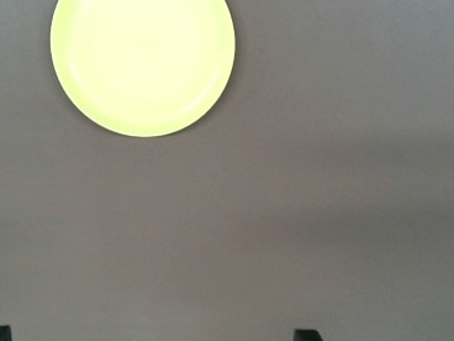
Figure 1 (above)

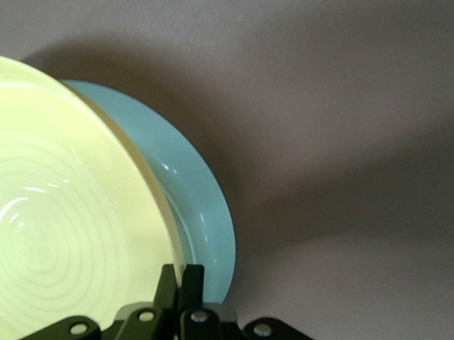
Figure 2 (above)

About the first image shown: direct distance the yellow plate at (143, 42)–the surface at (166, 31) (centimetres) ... 2.6
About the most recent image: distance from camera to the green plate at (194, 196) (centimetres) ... 20.7
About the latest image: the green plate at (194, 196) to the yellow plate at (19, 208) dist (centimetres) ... 8.7
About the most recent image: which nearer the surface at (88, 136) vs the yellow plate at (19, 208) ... surface at (88, 136)
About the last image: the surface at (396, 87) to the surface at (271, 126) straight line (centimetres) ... 5.7
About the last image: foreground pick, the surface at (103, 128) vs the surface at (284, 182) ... surface at (103, 128)
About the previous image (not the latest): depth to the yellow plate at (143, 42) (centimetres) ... 48.6
